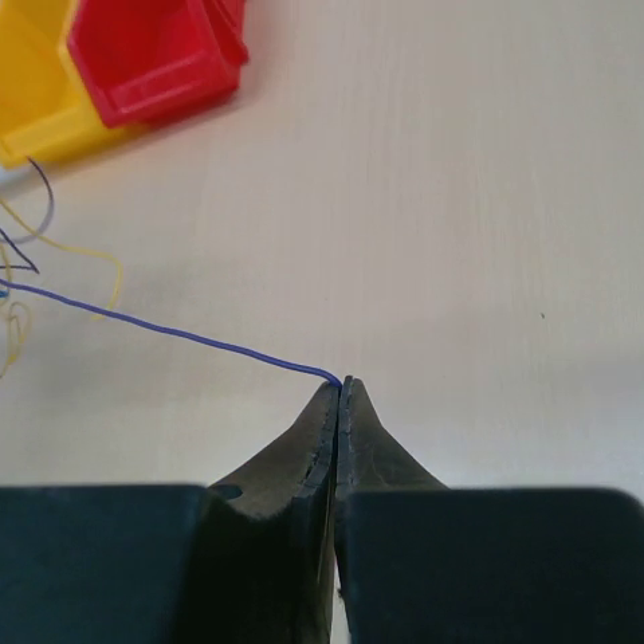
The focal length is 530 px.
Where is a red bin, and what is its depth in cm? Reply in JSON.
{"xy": [152, 59], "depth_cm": 49.2}
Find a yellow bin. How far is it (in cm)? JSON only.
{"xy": [27, 101], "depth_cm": 50.4}
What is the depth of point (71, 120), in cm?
44.4
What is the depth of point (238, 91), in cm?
43.8
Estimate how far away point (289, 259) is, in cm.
34.7
